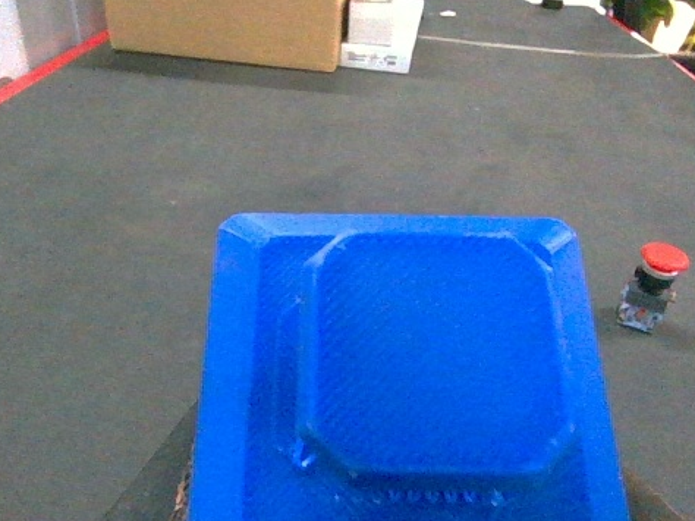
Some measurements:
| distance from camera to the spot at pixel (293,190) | 29.8 inches |
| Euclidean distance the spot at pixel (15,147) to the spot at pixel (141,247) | 13.1 inches |
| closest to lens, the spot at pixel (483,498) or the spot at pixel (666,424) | the spot at pixel (483,498) |
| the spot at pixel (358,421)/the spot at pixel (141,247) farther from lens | the spot at pixel (141,247) |
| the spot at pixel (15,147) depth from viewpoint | 31.6 inches |
